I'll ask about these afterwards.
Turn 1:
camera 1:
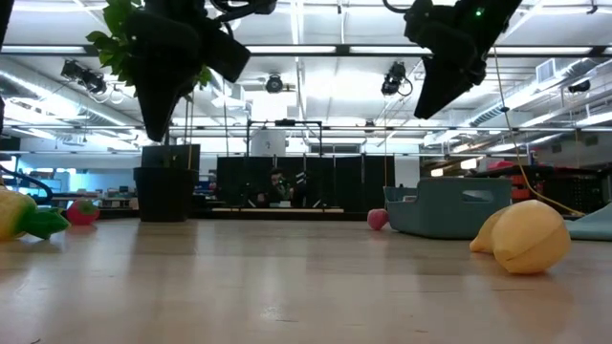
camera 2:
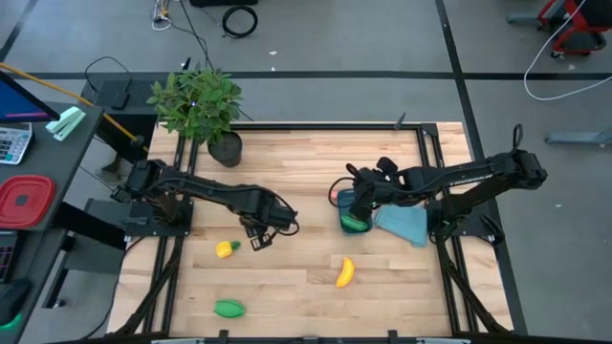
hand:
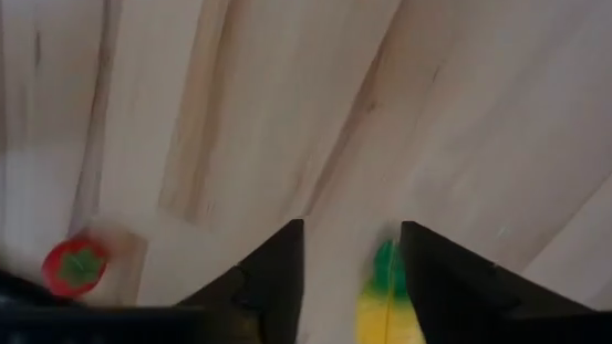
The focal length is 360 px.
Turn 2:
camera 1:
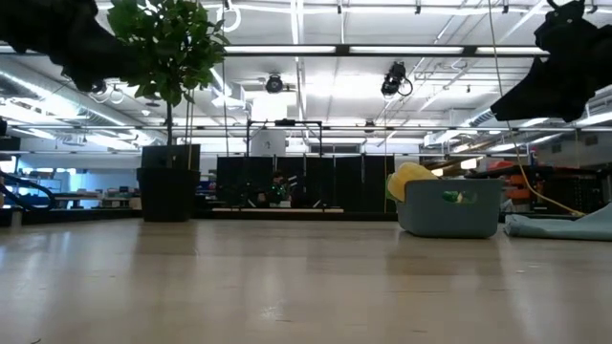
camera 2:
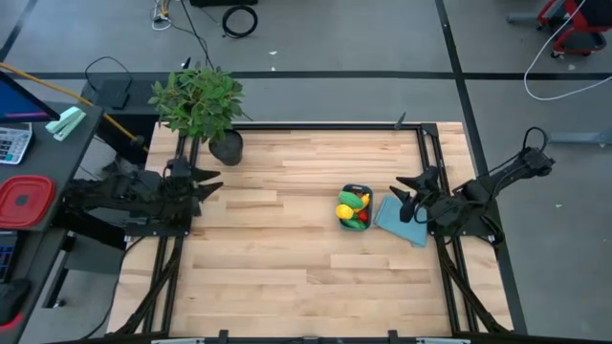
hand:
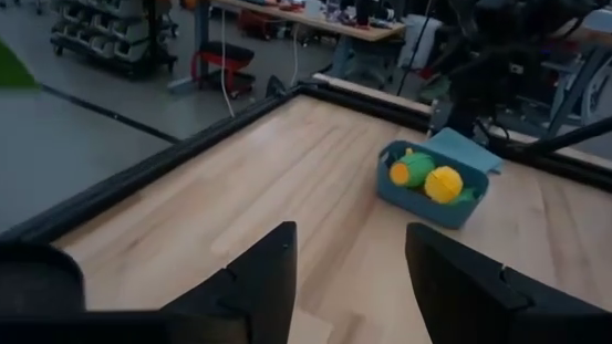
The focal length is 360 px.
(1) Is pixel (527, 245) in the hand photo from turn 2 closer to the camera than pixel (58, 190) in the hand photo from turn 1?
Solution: No.
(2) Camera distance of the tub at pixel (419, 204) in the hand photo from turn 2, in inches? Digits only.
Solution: 19.3
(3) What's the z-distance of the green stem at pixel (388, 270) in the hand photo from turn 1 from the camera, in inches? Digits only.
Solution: 8.2
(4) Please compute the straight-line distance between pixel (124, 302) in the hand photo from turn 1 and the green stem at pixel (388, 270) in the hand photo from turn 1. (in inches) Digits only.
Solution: 8.8
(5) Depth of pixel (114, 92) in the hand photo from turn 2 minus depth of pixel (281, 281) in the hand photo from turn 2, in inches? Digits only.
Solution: 102.5
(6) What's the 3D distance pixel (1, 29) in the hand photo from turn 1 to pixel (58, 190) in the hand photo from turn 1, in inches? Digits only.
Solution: 4.2
